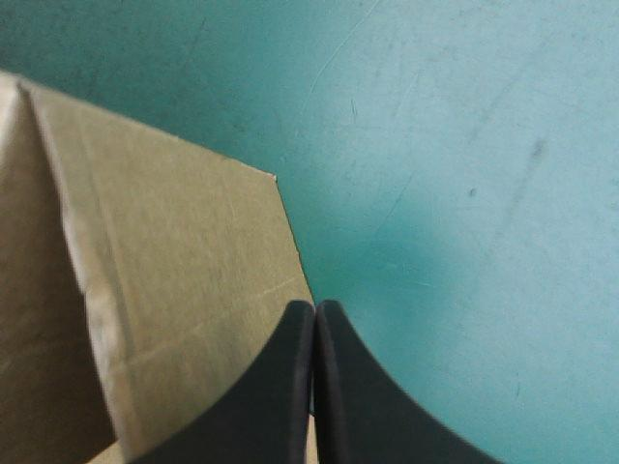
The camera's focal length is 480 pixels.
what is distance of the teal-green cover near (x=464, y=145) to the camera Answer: 24.8cm.
